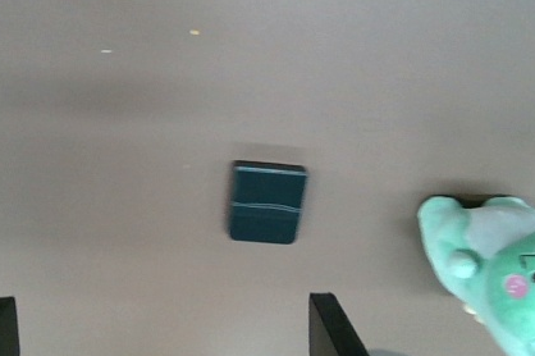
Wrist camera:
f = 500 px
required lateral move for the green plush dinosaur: right
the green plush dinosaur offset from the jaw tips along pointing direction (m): 0.189
